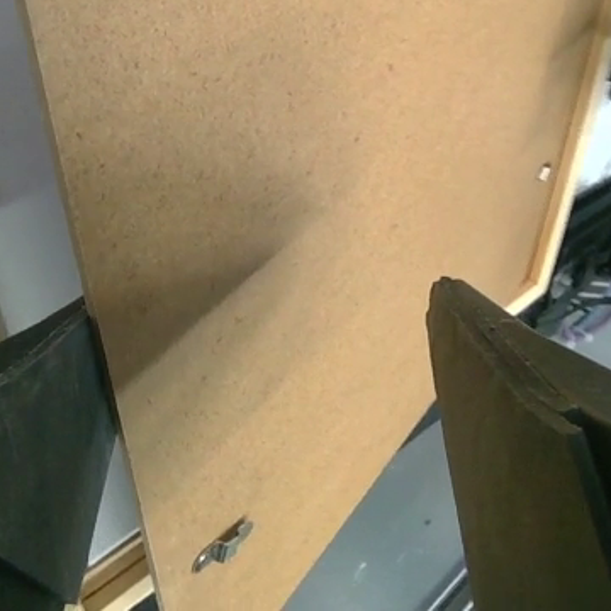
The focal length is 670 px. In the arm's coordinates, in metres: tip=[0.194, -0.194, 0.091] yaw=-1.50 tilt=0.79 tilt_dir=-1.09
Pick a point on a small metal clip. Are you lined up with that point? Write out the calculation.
Small metal clip: pixel (223, 550)
Where the gripper would land if lowered straight down: (214, 241)
Gap right in the picture: about -0.009 m
Gap up in the picture: about -0.134 m
Picture right, in the arm's axes = (cos(yaw), sin(yaw)) = (cos(-1.50), sin(-1.50)) = (0.071, -0.997)
Picture up, in the arm's axes = (-sin(yaw), cos(yaw)) = (0.997, 0.071)
Move = gap right * picture right + gap up * picture up = -0.009 * (0.071, -0.997) + (-0.134) * (0.997, 0.071) = (-0.134, -0.001) m
Goal = tip + move = (0.194, -0.194) + (-0.134, -0.001) = (0.060, -0.195) m
Distance to move = sqrt((-0.134)^2 + (-0.001)^2) = 0.134 m
Lined up (within 0.02 m)? 0.134 >= 0.02, so no
